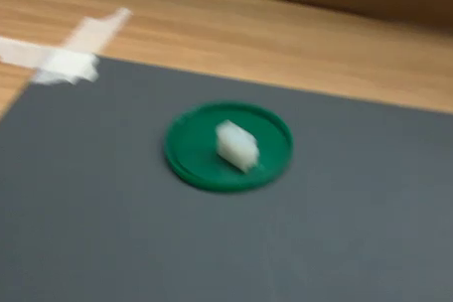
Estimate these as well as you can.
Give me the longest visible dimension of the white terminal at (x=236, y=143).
3cm

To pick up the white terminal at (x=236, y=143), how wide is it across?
2cm

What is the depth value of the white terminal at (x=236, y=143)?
39cm

